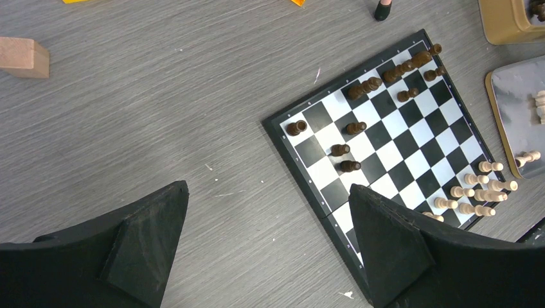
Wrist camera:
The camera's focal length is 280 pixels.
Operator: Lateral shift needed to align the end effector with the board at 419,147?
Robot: 209 millimetres to the right.
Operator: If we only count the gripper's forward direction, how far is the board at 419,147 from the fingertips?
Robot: 173 millimetres.
